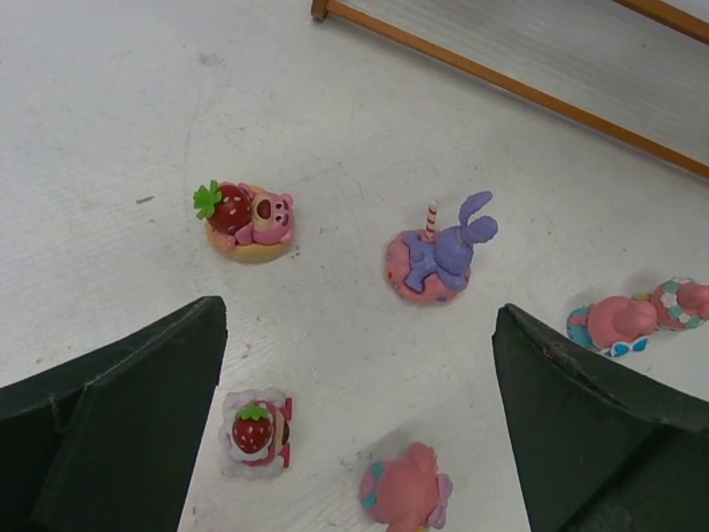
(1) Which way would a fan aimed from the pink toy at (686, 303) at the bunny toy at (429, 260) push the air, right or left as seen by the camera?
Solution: Left
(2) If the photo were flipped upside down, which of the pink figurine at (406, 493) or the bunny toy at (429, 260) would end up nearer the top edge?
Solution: The pink figurine
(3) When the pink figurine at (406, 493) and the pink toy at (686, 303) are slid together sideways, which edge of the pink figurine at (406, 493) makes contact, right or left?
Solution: Right
